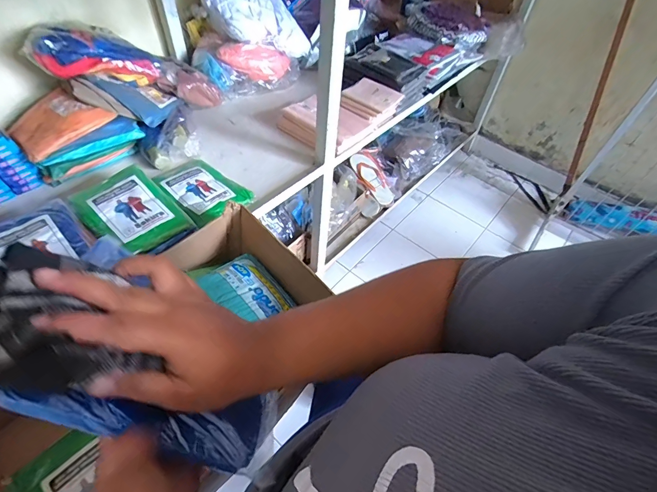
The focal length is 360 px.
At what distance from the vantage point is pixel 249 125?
39.24 inches

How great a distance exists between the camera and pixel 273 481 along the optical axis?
0.309 metres

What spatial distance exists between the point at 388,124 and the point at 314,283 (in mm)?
644

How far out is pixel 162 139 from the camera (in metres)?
0.847

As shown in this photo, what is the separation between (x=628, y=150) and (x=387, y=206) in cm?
88.9

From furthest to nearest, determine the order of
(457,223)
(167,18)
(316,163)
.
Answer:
(457,223) → (167,18) → (316,163)

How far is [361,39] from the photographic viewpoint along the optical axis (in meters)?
1.263

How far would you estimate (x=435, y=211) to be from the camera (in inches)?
67.46

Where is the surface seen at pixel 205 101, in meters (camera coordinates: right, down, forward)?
(-0.336, -0.396, 0.973)

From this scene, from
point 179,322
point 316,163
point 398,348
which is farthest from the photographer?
point 316,163

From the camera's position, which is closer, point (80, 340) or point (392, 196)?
point (80, 340)

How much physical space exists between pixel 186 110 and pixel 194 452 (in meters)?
0.905

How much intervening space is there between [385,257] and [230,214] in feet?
3.201

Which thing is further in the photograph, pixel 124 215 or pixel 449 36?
pixel 449 36

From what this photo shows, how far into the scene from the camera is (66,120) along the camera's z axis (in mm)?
763

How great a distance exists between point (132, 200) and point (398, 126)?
1267mm

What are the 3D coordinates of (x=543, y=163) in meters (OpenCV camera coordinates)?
(1.141, -0.440, 1.876)

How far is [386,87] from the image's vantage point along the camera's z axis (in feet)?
3.228

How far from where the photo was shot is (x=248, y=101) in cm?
108.3

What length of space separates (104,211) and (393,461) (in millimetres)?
685

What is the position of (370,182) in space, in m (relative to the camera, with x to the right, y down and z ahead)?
(0.175, -0.265, 1.482)

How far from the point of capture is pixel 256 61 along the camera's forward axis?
104.0 cm

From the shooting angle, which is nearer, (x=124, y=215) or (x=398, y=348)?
(x=398, y=348)
